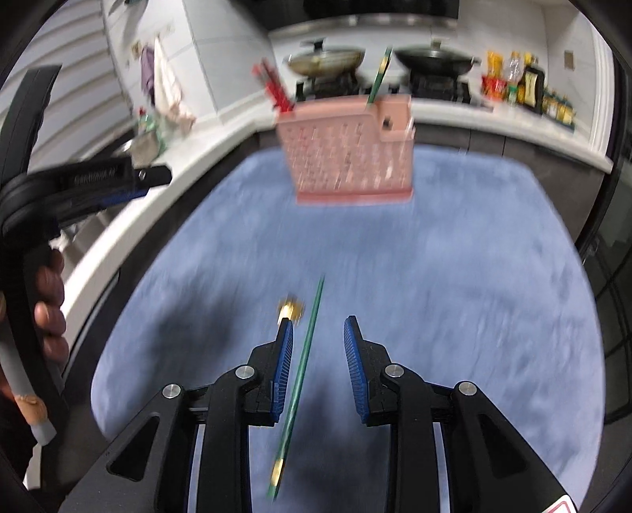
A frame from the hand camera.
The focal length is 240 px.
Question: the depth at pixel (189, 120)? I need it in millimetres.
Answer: Looks like 704 millimetres.

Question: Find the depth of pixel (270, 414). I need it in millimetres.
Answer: 63 millimetres.

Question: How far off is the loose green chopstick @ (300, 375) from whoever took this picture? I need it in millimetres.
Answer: It's about 211 millimetres away.

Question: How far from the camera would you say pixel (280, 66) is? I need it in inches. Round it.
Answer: About 38 inches.

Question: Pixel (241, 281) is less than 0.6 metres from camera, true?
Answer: yep

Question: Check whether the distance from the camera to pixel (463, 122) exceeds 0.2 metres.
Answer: yep

